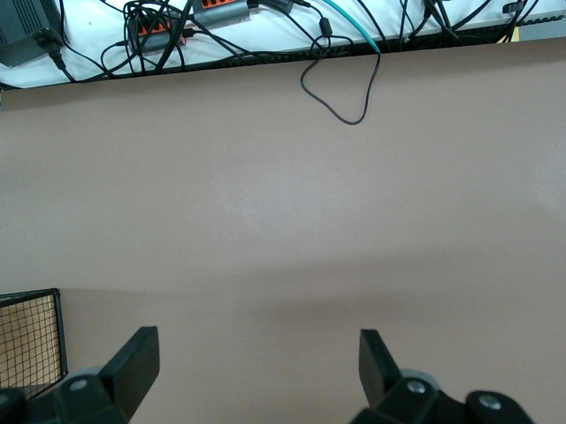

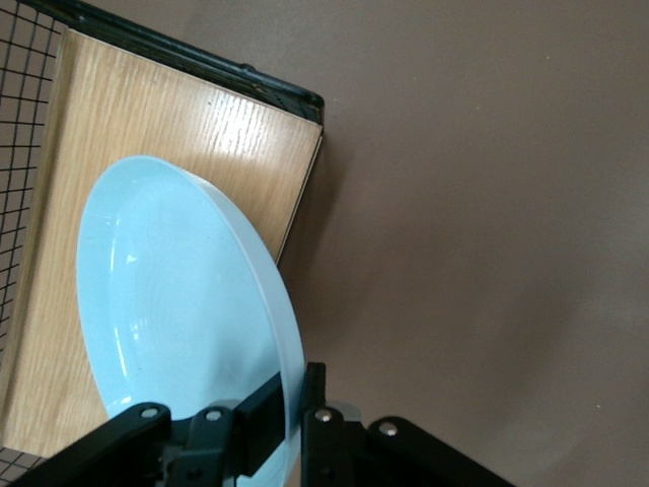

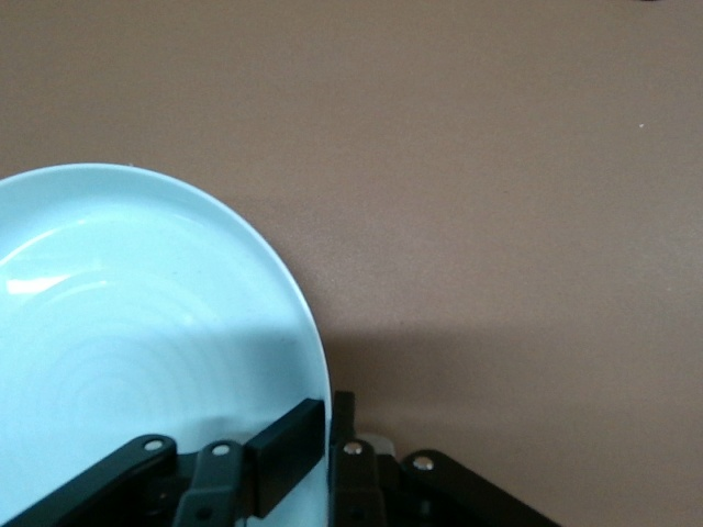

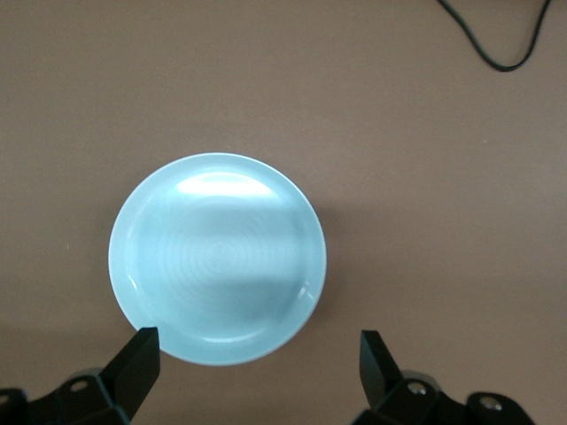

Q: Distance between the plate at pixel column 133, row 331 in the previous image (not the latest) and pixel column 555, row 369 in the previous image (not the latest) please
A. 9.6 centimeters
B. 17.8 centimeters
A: B
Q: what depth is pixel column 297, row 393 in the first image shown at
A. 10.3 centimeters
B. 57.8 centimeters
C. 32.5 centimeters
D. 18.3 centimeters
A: B
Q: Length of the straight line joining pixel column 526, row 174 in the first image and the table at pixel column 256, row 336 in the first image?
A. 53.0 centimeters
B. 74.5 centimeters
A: A
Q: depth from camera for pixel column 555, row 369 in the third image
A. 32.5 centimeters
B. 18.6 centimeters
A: B
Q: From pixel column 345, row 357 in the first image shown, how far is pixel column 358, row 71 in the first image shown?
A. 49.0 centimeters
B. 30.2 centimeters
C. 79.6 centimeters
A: A
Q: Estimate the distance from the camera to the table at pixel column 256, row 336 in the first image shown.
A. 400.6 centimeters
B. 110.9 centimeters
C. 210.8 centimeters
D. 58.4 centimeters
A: D
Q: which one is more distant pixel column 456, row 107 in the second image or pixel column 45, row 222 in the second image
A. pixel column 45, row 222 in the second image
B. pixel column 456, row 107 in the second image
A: B
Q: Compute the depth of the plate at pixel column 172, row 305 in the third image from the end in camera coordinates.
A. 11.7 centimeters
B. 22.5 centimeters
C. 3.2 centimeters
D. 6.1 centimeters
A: B
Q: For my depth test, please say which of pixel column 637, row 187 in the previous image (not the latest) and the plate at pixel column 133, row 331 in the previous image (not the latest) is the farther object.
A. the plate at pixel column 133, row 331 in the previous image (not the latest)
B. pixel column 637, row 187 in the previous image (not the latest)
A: B
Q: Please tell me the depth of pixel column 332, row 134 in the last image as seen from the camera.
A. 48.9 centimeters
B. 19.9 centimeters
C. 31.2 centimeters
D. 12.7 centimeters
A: C
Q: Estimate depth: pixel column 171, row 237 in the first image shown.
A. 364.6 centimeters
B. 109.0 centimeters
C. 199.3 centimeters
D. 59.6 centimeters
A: D
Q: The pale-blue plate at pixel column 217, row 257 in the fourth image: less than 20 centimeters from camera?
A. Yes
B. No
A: B
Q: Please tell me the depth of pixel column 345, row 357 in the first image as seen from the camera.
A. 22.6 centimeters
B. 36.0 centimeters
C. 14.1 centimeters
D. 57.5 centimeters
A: D
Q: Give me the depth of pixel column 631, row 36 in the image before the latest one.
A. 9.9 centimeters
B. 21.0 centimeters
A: B
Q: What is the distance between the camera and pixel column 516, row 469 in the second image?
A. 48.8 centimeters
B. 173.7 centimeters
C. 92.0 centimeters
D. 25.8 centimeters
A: A
